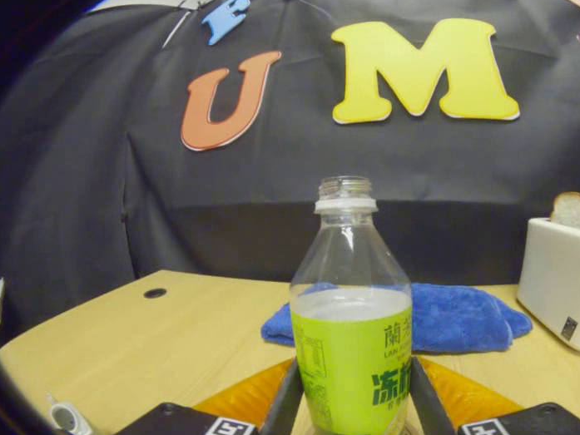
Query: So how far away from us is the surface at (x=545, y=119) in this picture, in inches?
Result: 10.6
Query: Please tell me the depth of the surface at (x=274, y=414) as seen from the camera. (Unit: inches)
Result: 3.0
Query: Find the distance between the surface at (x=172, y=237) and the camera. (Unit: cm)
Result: 74.3
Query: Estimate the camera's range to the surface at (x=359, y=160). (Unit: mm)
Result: 453
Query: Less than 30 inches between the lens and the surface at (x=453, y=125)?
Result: yes
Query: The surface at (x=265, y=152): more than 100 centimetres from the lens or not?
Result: no
